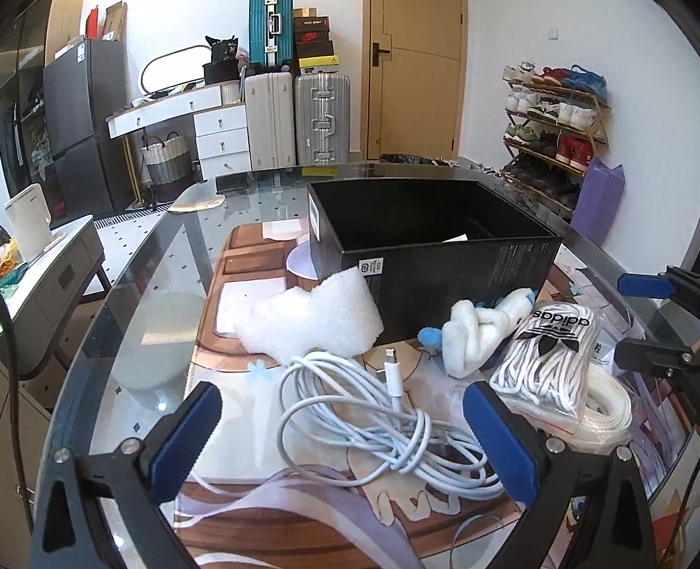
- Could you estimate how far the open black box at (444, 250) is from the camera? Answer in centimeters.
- The range from the camera to the open black box at (444, 250) is 15.6 cm.
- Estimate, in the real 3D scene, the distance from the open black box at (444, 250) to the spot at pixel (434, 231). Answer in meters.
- A string stretched from the open black box at (444, 250) to the spot at pixel (434, 231) would measure 0.139 m.
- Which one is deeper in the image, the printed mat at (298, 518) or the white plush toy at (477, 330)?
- In this photo, of the white plush toy at (477, 330) and the printed mat at (298, 518), the more distant one is the white plush toy.
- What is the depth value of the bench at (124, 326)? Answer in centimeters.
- The z-distance from the camera to the bench at (124, 326) is 19.6 cm.
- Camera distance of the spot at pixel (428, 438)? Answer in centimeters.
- Along the camera's viewing axis, the spot at pixel (428, 438) is 10.7 cm out.
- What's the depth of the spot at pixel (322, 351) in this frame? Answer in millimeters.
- The distance from the camera to the spot at pixel (322, 351) is 134 mm.
